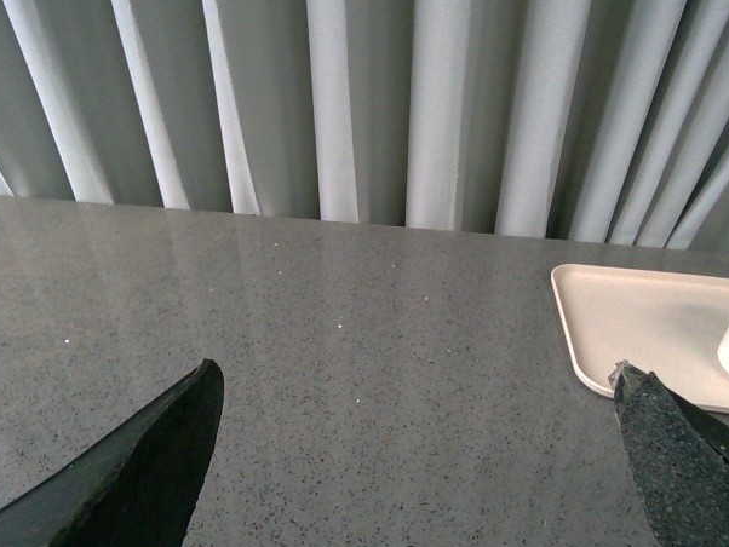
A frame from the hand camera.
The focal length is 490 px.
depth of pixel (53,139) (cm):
75.0
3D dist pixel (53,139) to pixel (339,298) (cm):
54.9
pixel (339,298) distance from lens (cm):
54.9
